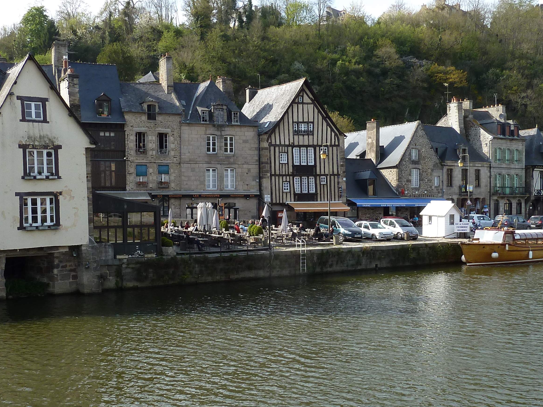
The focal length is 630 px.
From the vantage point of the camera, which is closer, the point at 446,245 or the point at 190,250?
the point at 190,250

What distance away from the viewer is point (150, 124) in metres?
34.4

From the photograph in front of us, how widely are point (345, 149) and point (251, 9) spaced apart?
76.8ft

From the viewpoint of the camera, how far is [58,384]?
13.3 metres

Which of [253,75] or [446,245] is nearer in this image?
[446,245]

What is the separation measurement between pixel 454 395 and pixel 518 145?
43442 millimetres

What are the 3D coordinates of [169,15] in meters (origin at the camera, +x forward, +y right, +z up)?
(72.26, -11.62, 21.39)

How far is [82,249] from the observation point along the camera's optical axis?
23.6 meters

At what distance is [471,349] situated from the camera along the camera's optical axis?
16070 mm

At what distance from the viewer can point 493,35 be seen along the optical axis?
255 feet

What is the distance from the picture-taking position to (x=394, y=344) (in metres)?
16.6

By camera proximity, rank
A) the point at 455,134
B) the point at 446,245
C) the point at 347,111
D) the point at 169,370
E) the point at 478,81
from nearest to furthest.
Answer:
the point at 169,370
the point at 446,245
the point at 455,134
the point at 347,111
the point at 478,81

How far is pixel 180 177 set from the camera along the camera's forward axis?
116ft

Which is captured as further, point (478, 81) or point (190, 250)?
point (478, 81)

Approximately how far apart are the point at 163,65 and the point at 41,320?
20.6m

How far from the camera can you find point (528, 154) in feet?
176

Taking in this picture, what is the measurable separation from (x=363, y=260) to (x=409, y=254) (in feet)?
9.53

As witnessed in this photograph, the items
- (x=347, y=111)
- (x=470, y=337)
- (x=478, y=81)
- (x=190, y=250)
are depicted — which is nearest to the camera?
(x=470, y=337)

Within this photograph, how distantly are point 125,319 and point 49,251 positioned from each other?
5309 millimetres

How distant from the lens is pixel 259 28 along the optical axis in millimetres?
60934

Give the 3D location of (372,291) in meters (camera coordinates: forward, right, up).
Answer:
(24.74, 4.03, -3.49)

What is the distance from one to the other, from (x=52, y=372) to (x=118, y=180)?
20.5 metres

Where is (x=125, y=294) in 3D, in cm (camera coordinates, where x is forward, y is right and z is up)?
(2367, -558, -347)
